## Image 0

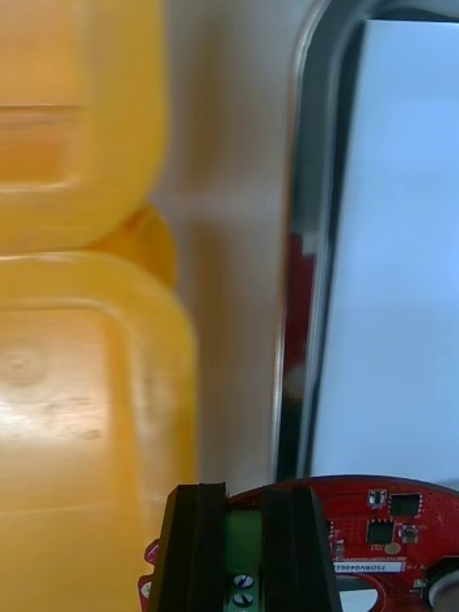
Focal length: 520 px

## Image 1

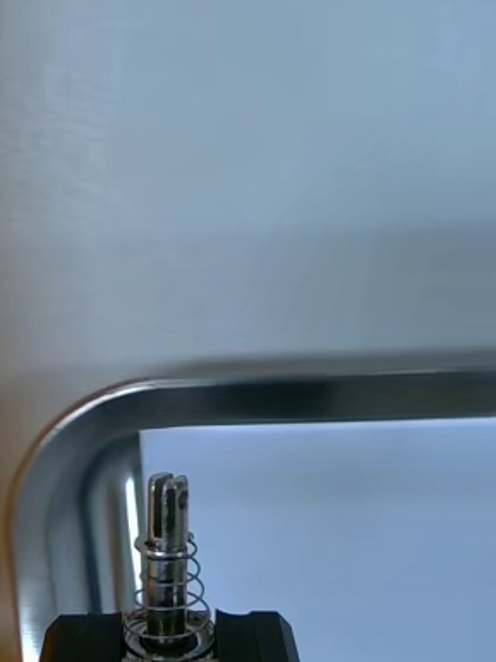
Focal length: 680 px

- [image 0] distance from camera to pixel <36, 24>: 5.7 in
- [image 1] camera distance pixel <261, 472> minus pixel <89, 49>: 1.2 in
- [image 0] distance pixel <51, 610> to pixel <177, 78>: 10.5 in
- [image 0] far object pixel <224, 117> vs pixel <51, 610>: Pixel <51, 610>
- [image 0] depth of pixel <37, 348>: 7.8 in
